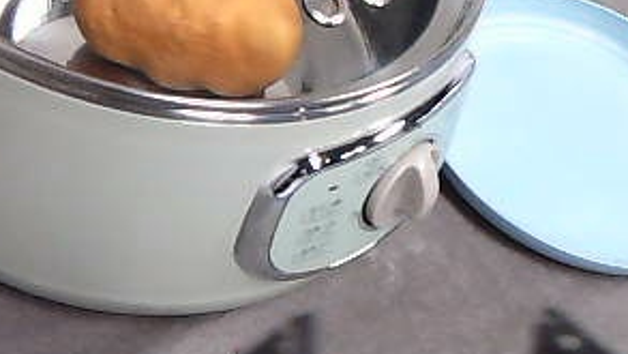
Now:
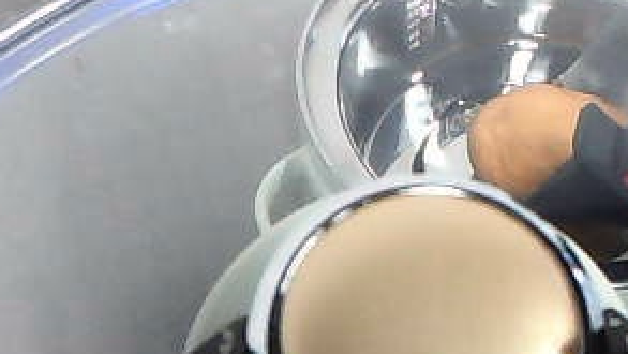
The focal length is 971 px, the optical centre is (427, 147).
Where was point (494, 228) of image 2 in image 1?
moved
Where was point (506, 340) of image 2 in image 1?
moved
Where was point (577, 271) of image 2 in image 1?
moved
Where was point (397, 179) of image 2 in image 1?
moved
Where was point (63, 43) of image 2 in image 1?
out of view
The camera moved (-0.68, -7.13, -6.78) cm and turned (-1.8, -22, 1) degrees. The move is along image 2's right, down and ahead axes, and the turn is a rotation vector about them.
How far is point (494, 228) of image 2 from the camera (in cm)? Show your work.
Match in image 1: it moved, so can't triangulate
Estimated depth ≈ 11.9 cm
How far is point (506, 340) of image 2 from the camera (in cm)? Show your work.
Match in image 1: it moved, so can't triangulate
Estimated depth ≈ 11.0 cm
